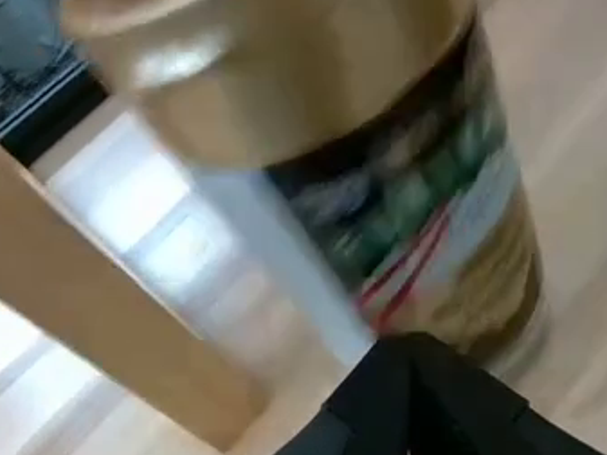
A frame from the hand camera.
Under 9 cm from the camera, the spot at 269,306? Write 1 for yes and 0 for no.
0

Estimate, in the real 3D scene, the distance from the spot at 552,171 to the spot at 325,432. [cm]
approx 14.0 cm

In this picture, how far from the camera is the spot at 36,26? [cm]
Close to 276.2 cm.

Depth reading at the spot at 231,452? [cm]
That's 16.0 cm.

